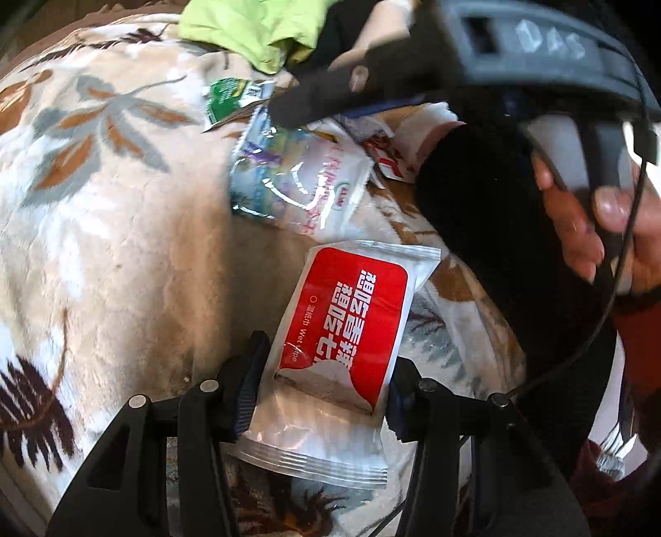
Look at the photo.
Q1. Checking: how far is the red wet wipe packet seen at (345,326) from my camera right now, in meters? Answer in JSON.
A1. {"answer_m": 0.088}

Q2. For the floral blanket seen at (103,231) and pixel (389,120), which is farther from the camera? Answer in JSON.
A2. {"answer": "pixel (389,120)"}

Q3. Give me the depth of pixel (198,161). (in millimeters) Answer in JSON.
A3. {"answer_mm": 135}

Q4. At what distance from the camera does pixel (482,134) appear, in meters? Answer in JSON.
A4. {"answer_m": 0.172}

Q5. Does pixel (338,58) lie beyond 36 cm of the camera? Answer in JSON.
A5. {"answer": false}

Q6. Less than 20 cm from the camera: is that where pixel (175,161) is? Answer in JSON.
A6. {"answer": true}

